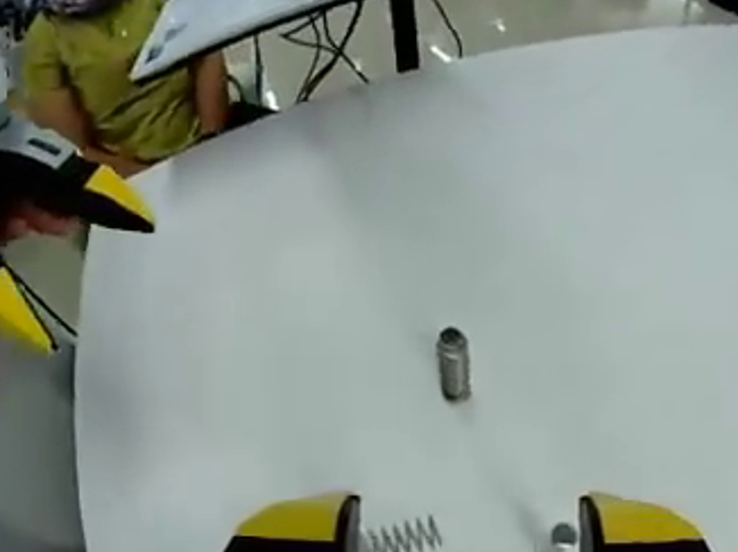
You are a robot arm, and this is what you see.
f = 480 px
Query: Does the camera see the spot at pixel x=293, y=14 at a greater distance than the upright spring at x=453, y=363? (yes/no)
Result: yes
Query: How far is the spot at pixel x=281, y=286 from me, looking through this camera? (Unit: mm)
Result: 351 millimetres
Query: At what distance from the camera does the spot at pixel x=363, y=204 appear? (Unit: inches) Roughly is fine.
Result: 16 inches
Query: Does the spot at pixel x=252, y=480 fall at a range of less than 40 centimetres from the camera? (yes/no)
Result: yes
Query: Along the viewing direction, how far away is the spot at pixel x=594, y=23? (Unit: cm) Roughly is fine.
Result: 245 centimetres
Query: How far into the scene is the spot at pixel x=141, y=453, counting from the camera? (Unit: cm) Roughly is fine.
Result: 28 centimetres
